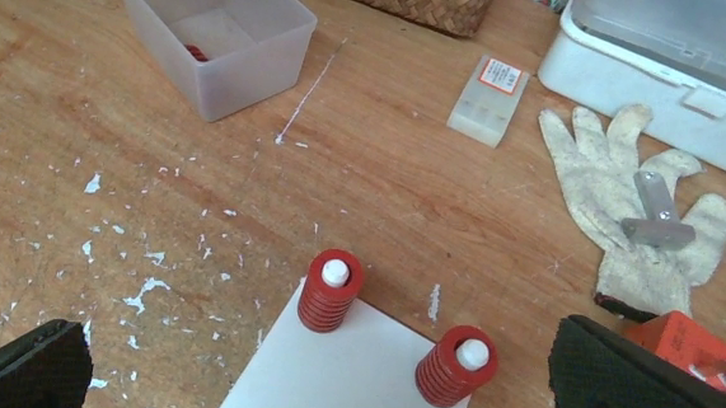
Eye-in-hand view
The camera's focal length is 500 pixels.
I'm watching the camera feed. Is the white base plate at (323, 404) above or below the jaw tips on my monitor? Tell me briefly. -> The white base plate at (323, 404) appears below the jaw tips in the image.
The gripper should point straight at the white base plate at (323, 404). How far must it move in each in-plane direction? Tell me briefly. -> About 0.002 m to the right and 0.167 m down.
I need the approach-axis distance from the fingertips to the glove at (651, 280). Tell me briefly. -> Close to 0.218 m.
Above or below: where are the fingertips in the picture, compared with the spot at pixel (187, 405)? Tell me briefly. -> The fingertips appear above the spot at pixel (187, 405) in the picture.
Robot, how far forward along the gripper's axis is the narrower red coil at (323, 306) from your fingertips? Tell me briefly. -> Around 0.135 m to go.
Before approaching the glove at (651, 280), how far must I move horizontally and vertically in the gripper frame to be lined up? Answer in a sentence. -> To line the gripper up with the glove at (651, 280) in its own frame, it should move 0.242 m to the right and 0.161 m down.
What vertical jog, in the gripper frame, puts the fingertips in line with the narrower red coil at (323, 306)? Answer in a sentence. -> The up/down move of the end effector in its own frame that lines it up with the narrower red coil at (323, 306) is 0.114 m down.
